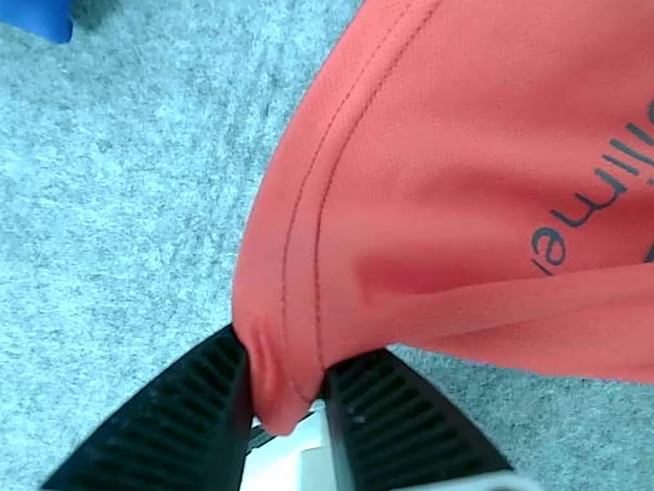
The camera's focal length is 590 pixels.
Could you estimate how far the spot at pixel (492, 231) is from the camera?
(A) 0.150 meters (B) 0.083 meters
(A)
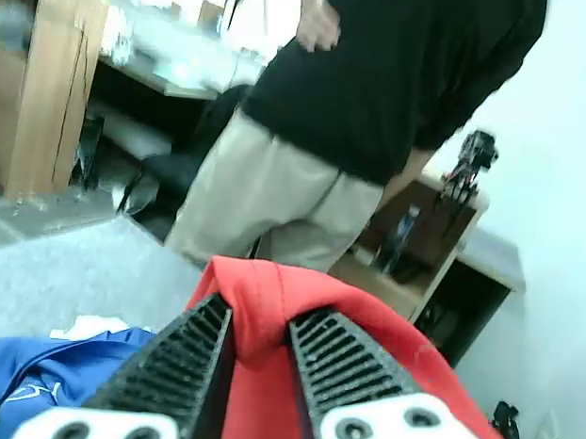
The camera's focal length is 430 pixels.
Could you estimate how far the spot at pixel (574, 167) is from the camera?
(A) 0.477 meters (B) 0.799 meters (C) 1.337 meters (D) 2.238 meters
(C)
